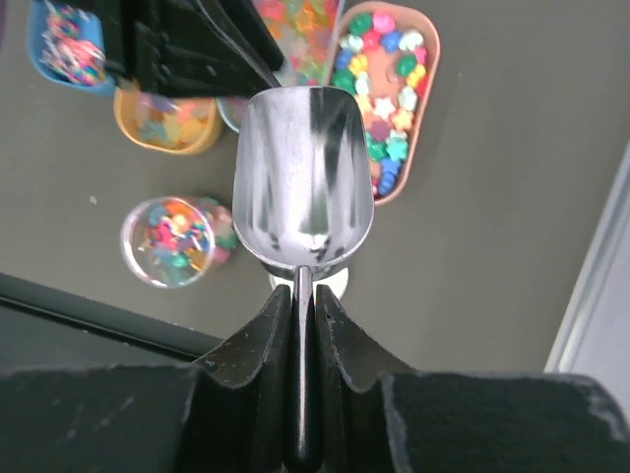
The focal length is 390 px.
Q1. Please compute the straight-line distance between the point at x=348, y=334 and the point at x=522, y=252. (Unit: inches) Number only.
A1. 15.6

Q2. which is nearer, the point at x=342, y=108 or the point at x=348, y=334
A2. point at x=348, y=334

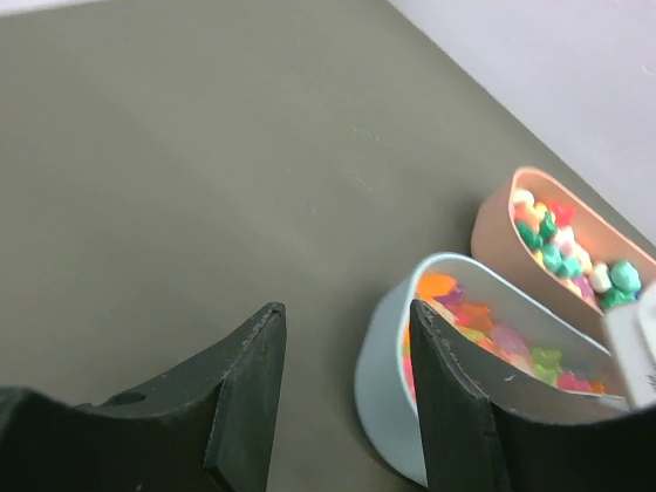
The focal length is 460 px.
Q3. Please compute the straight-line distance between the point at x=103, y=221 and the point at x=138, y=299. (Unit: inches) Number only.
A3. 1.5

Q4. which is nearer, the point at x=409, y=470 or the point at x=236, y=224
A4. point at x=409, y=470

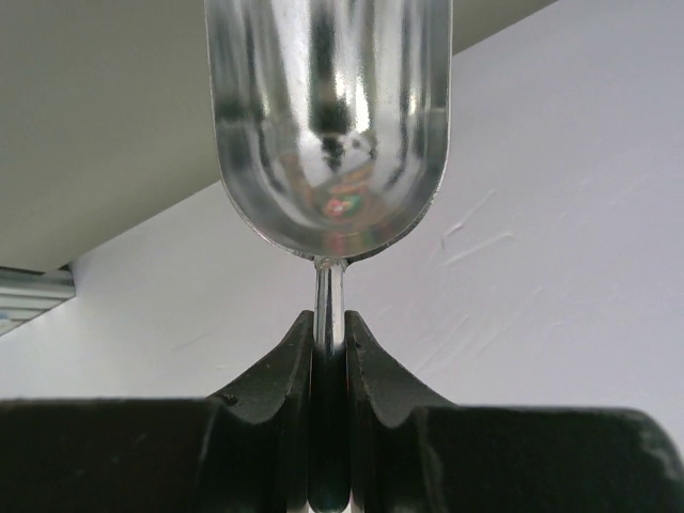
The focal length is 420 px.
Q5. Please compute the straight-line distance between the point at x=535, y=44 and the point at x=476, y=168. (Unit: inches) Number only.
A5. 4.6

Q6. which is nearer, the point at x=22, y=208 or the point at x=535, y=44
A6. point at x=22, y=208

